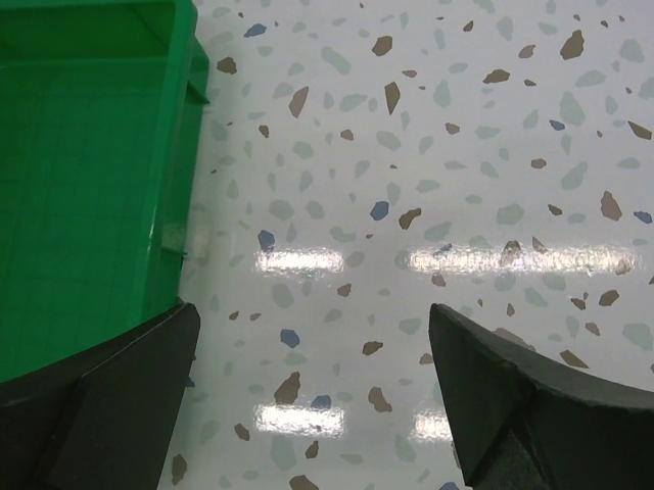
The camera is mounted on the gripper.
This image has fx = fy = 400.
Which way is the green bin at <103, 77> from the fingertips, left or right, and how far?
0.195 metres to the left.
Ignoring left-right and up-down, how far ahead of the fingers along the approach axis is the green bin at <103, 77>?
0.269 metres.
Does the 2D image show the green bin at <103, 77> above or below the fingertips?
Above.
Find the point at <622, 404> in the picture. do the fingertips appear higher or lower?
Higher.
